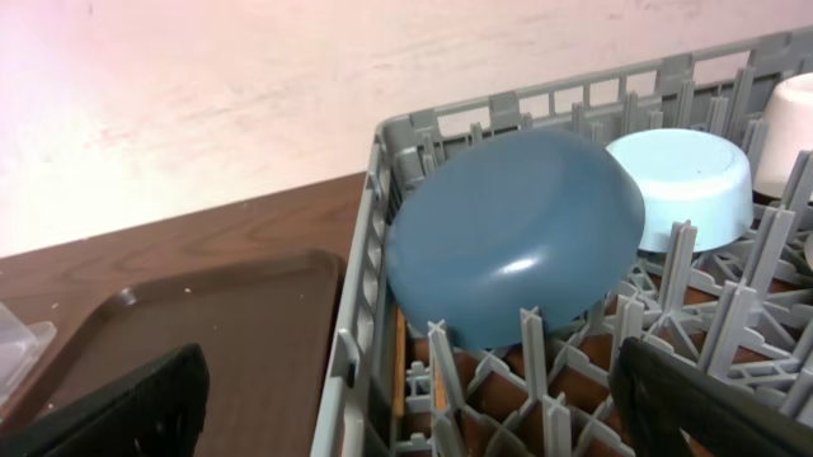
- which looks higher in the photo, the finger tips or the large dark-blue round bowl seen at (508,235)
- The large dark-blue round bowl seen at (508,235) is higher in the photo.
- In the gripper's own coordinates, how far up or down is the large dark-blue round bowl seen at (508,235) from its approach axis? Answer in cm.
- The gripper should go 3.9cm down.
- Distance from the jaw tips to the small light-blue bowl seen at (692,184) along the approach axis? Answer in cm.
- Estimated 19.1cm.
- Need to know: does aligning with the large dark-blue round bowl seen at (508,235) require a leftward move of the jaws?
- Nope
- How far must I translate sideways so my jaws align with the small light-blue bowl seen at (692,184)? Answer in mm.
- 193mm right, approximately.
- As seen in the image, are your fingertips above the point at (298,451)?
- Yep.
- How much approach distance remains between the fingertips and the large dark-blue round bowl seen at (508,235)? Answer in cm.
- 15.7cm along the approach axis.
